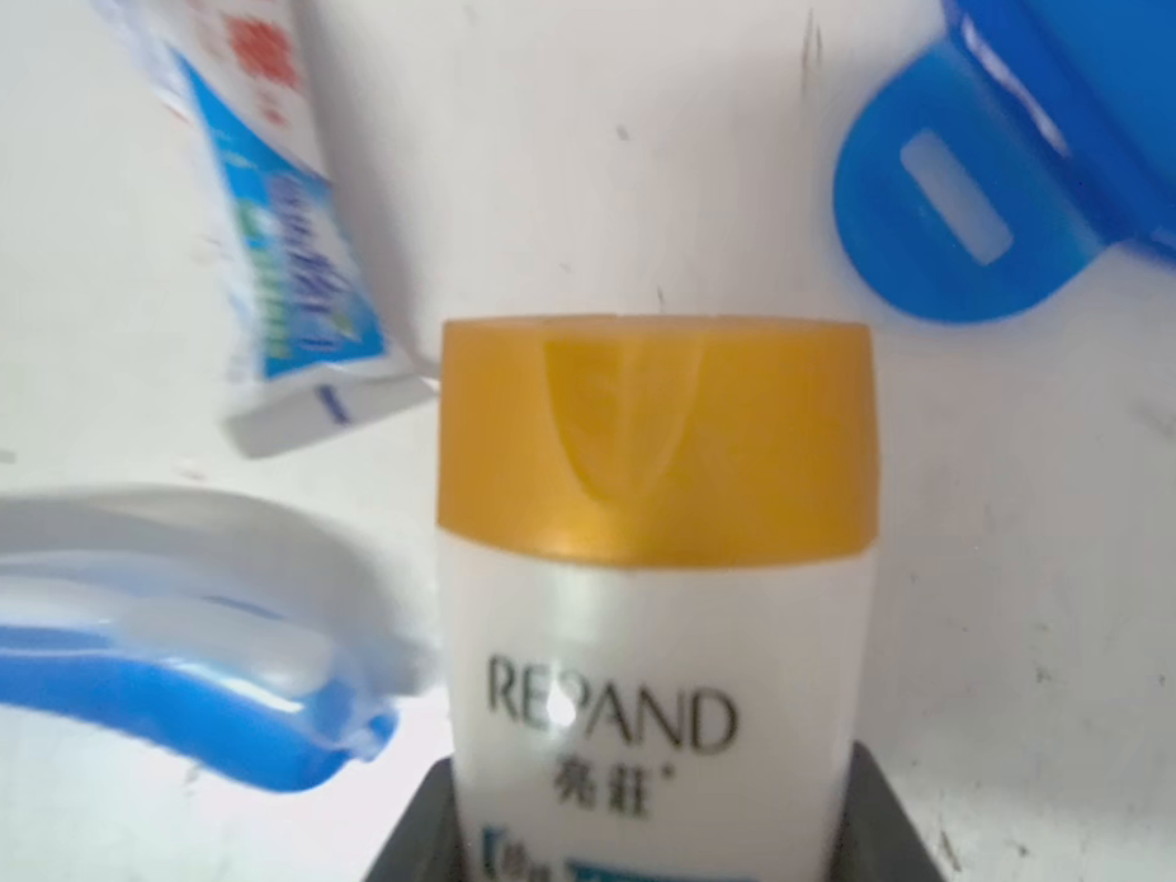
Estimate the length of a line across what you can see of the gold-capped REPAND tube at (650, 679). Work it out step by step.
Real span ~ 3.4 cm
Edge pixels: (448, 679), (862, 679)
Apparent span = 862 - 448 = 414 px
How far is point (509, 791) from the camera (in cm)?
6.6
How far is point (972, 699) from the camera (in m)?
0.119
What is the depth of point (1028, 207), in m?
0.112
